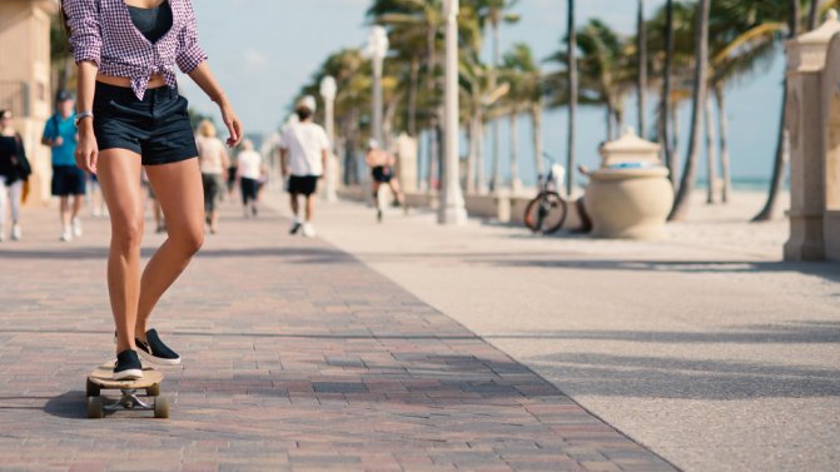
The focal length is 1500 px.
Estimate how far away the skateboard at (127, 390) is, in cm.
566.0
